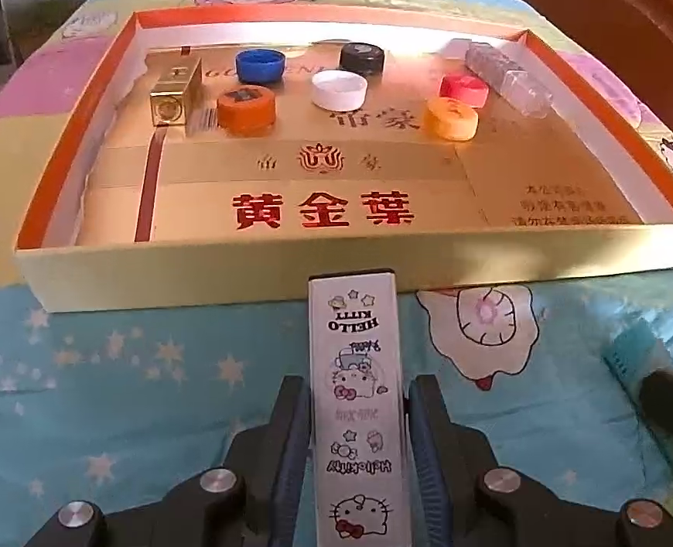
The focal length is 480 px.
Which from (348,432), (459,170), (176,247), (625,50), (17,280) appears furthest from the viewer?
(625,50)

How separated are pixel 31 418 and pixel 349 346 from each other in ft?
0.349

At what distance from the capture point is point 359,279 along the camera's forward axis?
0.134 m

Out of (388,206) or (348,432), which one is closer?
(348,432)

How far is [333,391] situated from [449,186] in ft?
0.429

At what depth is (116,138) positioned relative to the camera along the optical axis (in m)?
0.211

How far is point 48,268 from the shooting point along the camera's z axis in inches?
5.31

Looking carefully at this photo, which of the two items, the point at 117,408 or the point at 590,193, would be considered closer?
the point at 117,408

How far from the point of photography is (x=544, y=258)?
17.4 centimetres

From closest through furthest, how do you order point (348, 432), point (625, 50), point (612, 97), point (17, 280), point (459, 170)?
1. point (348, 432)
2. point (17, 280)
3. point (459, 170)
4. point (612, 97)
5. point (625, 50)

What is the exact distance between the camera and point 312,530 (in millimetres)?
120

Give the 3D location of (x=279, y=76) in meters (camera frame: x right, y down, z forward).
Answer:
(-0.036, -0.119, 0.270)

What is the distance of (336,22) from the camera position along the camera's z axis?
304 mm

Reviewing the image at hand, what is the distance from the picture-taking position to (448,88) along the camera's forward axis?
0.271 meters

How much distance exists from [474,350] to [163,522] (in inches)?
4.88

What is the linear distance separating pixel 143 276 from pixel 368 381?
0.261 feet

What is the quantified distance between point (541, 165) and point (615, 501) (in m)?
0.180

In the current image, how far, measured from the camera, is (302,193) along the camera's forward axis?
20.3cm

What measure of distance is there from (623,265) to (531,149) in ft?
0.306

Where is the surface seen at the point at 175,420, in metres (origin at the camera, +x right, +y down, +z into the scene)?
(-0.050, 0.045, 0.136)

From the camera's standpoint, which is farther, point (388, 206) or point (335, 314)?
point (388, 206)

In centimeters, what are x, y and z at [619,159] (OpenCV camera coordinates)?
(17.0, -6.9, 24.5)

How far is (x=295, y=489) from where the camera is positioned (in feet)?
0.292
